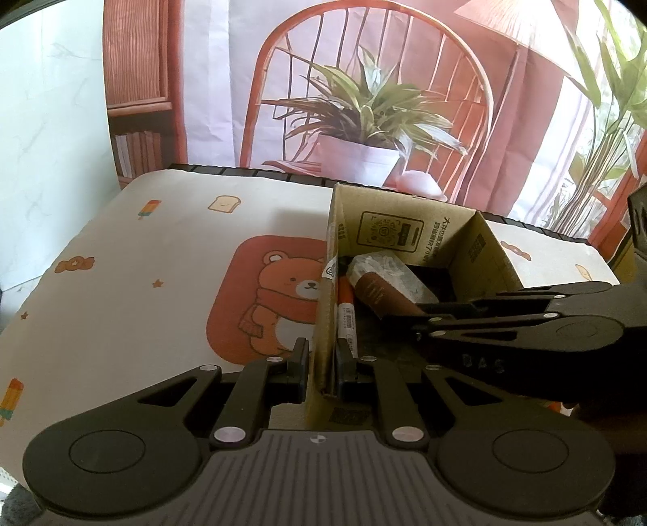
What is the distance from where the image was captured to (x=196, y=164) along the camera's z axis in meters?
0.523

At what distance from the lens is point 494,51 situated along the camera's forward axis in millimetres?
314

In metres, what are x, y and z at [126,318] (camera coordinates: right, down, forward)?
(-0.189, 0.044, 0.250)

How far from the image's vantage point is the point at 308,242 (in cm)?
36.7

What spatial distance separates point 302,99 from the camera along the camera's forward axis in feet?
1.417

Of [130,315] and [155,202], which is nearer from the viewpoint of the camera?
[130,315]

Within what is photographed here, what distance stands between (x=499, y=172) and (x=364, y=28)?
0.346m

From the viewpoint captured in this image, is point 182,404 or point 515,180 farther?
point 515,180

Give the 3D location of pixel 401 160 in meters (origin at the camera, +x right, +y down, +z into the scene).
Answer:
(0.143, -0.198, 0.488)

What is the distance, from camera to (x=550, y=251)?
0.446 metres

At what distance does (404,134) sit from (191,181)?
0.366 meters

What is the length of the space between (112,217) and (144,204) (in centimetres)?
5.6

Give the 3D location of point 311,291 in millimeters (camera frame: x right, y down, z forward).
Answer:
(-8, 18, 309)

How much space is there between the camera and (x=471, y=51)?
328mm

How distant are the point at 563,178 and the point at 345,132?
45.0 cm

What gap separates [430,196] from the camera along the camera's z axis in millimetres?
523

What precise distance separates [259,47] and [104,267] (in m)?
0.392

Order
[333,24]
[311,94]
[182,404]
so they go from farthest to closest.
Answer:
[311,94] → [333,24] → [182,404]

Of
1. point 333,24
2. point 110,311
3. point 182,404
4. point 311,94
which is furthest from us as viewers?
point 311,94

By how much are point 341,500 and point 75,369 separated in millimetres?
281

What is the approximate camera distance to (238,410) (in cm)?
6.6

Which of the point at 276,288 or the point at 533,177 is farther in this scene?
the point at 533,177

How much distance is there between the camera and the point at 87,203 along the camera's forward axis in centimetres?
59.6
